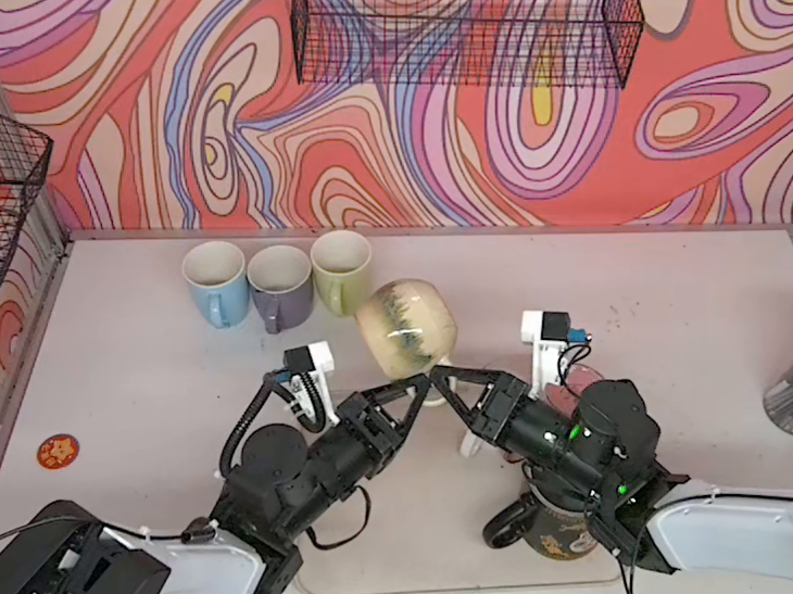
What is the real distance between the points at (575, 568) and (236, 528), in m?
0.399
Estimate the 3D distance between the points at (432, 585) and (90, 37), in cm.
79.5
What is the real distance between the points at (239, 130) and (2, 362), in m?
0.465
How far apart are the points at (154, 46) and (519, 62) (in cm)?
47.5
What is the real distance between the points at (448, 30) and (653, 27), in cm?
26.5
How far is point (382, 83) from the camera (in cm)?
108.1
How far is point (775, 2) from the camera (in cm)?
99.3
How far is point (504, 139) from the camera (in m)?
1.153
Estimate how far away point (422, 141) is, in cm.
115.4
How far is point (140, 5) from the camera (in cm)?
98.6
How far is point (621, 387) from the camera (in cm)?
69.1
